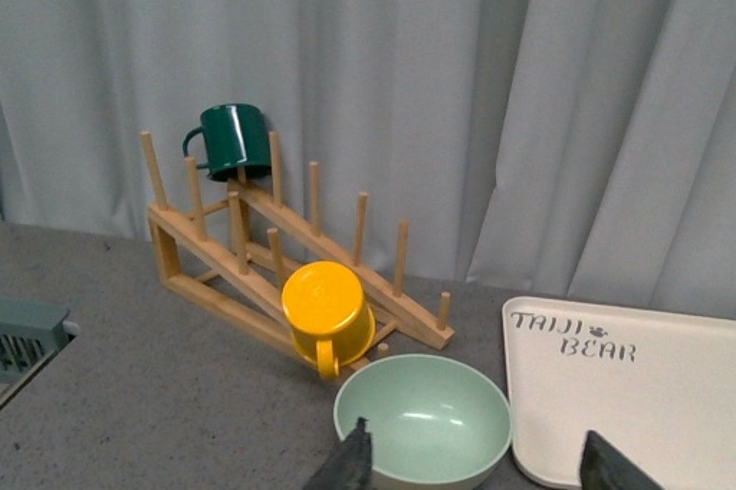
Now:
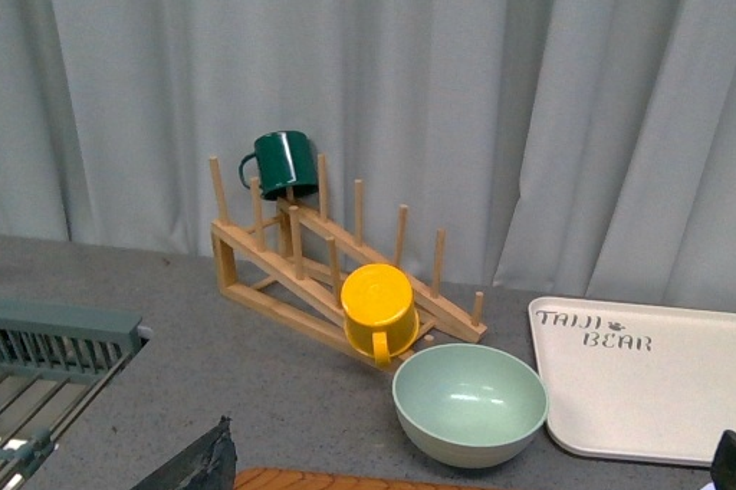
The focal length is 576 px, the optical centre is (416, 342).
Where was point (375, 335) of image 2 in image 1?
[320, 344]
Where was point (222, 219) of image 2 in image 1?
[159, 203]
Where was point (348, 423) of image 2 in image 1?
[288, 442]
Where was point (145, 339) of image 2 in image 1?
[72, 336]
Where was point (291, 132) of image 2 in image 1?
[241, 106]
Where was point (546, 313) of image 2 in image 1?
[522, 315]
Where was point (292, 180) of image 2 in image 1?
[243, 160]
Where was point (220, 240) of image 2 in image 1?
[158, 227]
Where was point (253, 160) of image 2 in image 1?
[199, 135]
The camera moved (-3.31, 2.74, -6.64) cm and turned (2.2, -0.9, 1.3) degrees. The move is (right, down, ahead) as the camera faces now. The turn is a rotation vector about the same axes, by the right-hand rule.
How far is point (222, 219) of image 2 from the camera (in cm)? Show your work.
Same point in image 1: (159, 203)
Lens distortion: small
Corrected for the turn = (159, 203) rotated by (-2.2, 0.9, -1.3) degrees = (169, 233)
Shift in x = 169 - 222 = -53 px
Pixels from centre = 169 - 416 = -247 px
Depth = (focal length · move right - pixels from centre · move ahead) / shift = (576 · (-3.31) - (-247) · (-6.64)) / (-53) = (-1906.56 - 1640.08) / (-53) = -3546.64 / (-53) = 66.9 cm
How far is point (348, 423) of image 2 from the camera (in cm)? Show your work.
Same point in image 1: (288, 442)
Lens distortion: small
Corrected for the turn = (288, 442) rotated by (-2.2, 0.9, -1.3) degrees = (299, 467)
Shift in x = 299 - 348 = -49 px
Pixels from centre = 299 - 416 = -117 px
Depth = (focal length · move right - pixels from centre · move ahead) / shift = (576 · (-3.31) - (-117) · (-6.64)) / (-49) = (-1906.56 - 776.88) / (-49) = -2683.44 / (-49) = 54.8 cm
